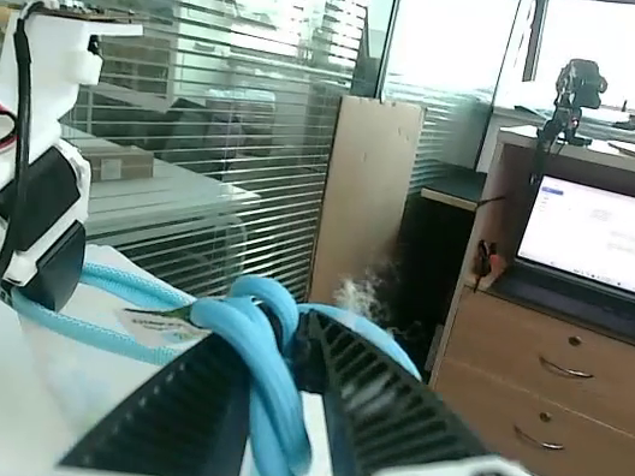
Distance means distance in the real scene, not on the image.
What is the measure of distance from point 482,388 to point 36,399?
1165 millimetres

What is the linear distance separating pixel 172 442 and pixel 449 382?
4.704 ft

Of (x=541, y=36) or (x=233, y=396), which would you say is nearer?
(x=233, y=396)

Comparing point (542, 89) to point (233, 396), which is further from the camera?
point (542, 89)

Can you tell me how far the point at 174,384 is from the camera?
0.333 feet

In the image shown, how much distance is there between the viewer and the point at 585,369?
49.68 inches

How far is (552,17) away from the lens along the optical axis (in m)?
2.17

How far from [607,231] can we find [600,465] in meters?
0.56

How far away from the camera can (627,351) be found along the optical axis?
121.8cm

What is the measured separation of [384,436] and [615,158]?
1326 millimetres

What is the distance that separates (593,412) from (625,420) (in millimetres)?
67

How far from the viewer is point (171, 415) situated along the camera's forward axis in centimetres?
9.3

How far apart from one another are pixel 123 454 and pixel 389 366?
0.168 feet

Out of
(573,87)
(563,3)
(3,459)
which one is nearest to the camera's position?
(3,459)

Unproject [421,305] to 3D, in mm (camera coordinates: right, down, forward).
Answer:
(385, 252, 2004)

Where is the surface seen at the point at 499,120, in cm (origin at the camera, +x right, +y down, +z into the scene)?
(74.2, -47.7, 221.3)

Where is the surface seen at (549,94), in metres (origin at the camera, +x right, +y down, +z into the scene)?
(0.952, -0.591, 2.239)

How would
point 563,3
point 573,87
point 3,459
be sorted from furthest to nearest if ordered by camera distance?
1. point 563,3
2. point 573,87
3. point 3,459

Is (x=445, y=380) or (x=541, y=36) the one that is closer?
(x=445, y=380)

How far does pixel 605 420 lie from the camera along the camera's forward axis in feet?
4.13

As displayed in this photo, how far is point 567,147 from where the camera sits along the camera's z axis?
4.103ft

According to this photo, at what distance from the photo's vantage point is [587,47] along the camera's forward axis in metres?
2.14

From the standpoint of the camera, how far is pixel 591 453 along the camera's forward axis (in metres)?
1.28
